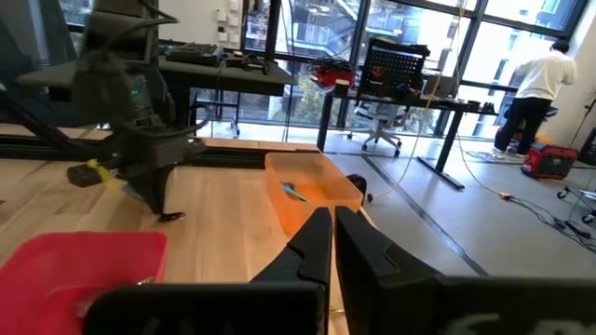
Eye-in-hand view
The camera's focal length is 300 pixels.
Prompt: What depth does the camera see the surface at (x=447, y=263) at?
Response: The surface at (x=447, y=263) sits about 6.2 ft away.

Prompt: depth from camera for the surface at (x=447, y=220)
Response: Roughly 7.8 ft.

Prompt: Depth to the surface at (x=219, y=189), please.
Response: 1.9 ft from the camera.

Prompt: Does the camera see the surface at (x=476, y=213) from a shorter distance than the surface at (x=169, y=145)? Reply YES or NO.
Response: NO

